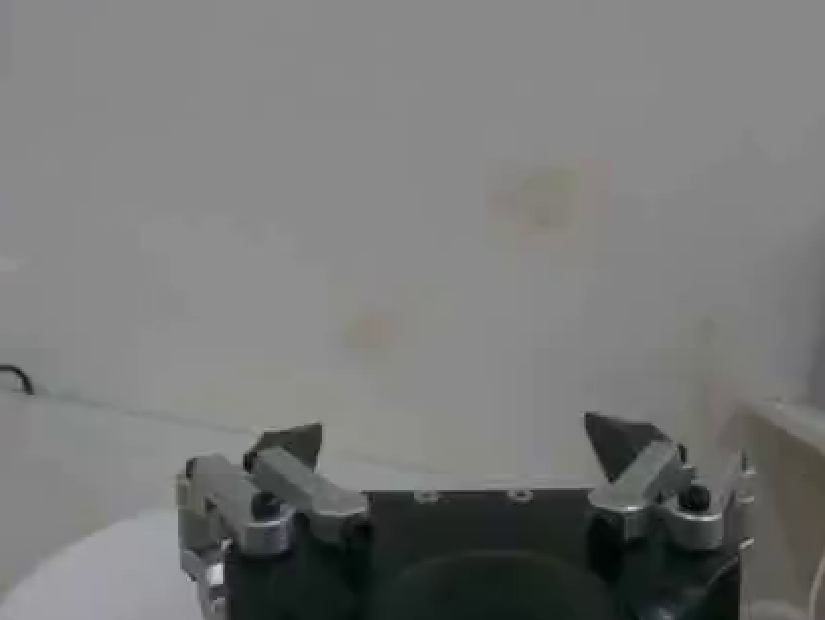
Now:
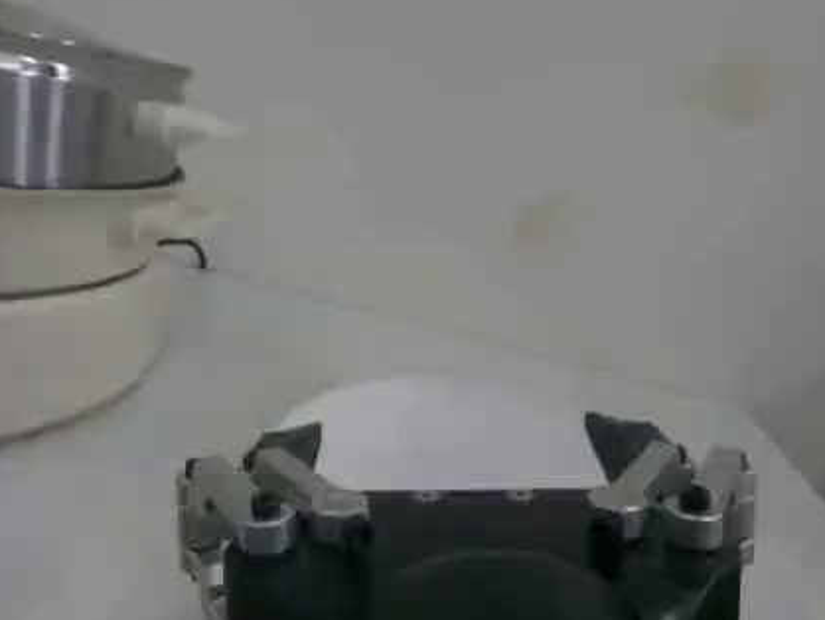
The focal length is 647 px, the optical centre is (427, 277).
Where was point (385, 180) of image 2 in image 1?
[217, 294]
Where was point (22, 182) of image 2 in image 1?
out of view
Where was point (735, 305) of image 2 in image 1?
[559, 401]
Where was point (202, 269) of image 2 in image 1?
[28, 391]
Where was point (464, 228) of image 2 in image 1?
[297, 338]
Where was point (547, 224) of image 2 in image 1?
[377, 331]
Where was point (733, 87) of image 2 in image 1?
[536, 200]
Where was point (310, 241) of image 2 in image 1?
[143, 358]
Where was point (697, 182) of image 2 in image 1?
[513, 287]
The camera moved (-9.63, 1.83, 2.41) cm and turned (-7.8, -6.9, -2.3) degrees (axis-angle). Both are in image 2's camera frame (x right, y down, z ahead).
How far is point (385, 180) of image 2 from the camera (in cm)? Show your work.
Same point in image 1: (217, 294)
Lens distortion: small
With the camera's turn undone = (217, 294) rotated by (7.8, 6.9, 2.3) degrees = (301, 200)
Parallax in x = 301 − 385 = -84 px
Pixels from centre = 301 − 427 = -126 px
Depth = (focal length × move right − pixels from centre × move ahead) ÷ parallax = (647 × (-9.63) − (-126) × 2.41) ÷ (-84) = (-6230.61 − (-303.66)) ÷ (-84) = -5926.95 ÷ (-84) = 70.6 cm
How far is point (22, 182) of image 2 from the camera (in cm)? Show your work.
Same point in image 1: out of view, so can't triangulate
Depth ≈ 31.2 cm
